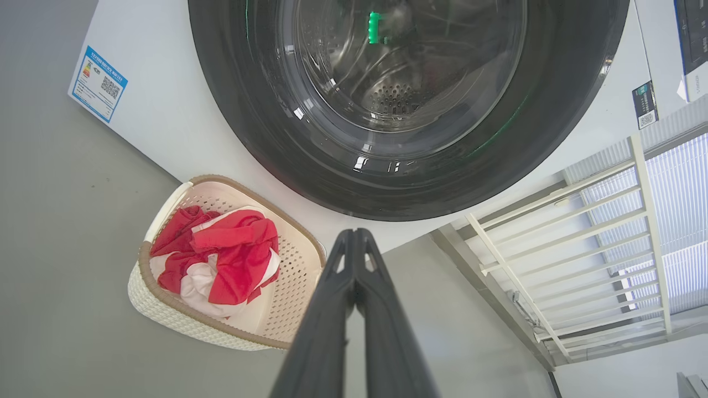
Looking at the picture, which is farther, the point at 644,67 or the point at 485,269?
the point at 485,269

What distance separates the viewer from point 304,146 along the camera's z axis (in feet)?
1.278

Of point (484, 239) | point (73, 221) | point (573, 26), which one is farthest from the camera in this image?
point (484, 239)

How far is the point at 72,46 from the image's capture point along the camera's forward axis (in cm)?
46.4

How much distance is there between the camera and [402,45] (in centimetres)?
36.1

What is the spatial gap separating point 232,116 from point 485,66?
1.101 ft

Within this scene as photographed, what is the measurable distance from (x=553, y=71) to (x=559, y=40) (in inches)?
1.22

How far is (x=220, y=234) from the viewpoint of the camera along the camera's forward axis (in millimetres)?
376

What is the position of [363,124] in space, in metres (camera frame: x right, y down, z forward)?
(0.015, -0.109, 0.421)

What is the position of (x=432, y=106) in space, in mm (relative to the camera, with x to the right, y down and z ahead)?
(114, -127, 389)

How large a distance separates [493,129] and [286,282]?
440 millimetres

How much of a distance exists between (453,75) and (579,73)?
139mm

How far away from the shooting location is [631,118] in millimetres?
348

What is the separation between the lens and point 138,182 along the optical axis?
1.524ft

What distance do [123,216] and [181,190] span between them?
6.02 inches

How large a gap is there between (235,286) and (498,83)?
0.450 m

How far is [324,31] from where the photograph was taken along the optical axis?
0.366 m

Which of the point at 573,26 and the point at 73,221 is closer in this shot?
the point at 573,26

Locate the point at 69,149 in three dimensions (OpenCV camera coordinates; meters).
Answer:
(-0.449, -0.071, 0.401)

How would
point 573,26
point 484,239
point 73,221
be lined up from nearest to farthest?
1. point 573,26
2. point 73,221
3. point 484,239

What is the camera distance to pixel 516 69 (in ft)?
1.018

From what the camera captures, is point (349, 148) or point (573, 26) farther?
point (349, 148)

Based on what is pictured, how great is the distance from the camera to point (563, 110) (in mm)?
305
